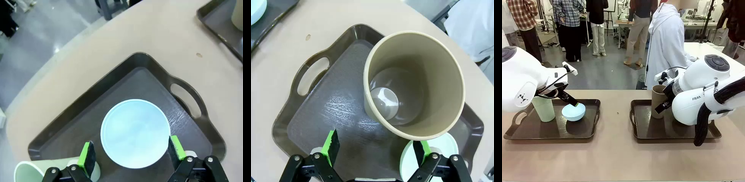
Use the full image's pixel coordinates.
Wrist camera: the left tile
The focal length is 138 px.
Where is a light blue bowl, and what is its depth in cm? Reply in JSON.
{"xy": [134, 132], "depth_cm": 22.3}
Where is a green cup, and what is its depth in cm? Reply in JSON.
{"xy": [26, 172], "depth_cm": 14.2}
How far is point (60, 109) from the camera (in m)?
0.319
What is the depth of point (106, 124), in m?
0.226
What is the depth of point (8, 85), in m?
1.646
